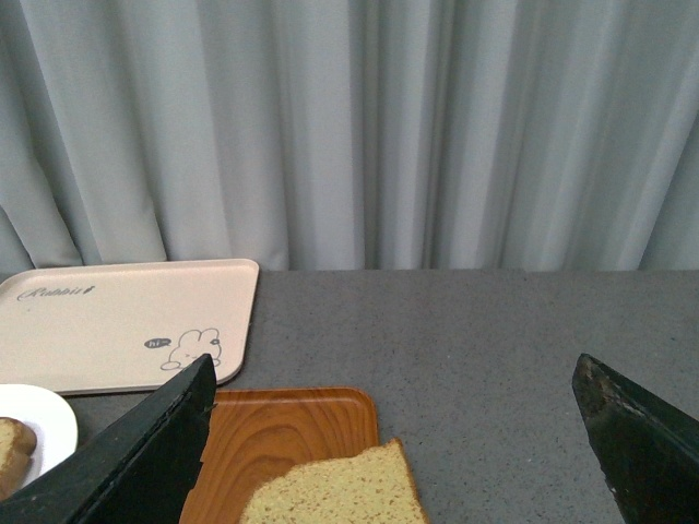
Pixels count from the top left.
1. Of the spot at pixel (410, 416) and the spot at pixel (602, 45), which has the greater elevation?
spot at pixel (602, 45)
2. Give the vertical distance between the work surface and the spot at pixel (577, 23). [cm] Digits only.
34.5
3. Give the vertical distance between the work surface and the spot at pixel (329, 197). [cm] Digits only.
12.0
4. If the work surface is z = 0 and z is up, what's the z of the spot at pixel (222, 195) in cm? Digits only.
13.1
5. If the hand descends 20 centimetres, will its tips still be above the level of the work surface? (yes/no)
yes
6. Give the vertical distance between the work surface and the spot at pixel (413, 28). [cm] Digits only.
34.0
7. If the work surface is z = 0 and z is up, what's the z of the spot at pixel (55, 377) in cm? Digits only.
0.0
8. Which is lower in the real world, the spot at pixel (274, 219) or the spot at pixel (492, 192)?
spot at pixel (274, 219)
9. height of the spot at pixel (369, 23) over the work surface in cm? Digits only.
34.7
